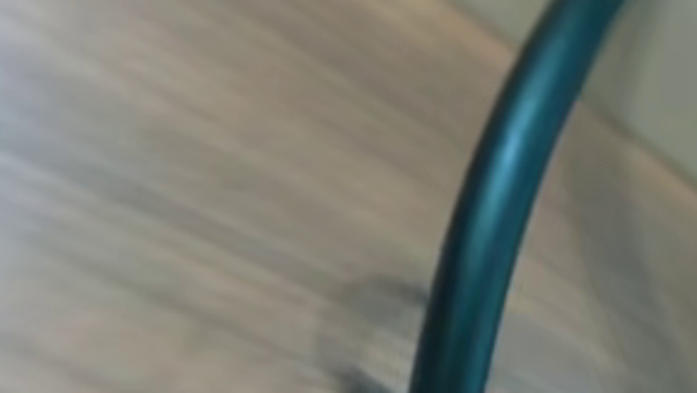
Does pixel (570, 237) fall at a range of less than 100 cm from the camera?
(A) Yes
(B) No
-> (A)
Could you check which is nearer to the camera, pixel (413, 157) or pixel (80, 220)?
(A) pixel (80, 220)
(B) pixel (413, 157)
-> (A)
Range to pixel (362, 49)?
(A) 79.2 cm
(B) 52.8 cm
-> (B)
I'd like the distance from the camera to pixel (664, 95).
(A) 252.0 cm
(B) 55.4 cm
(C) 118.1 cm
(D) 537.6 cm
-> (B)
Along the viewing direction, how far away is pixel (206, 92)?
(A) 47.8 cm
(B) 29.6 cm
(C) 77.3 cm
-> (A)
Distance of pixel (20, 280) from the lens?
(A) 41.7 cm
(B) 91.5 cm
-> (A)
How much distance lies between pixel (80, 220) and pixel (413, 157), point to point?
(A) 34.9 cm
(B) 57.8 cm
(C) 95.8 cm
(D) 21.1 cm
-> (D)
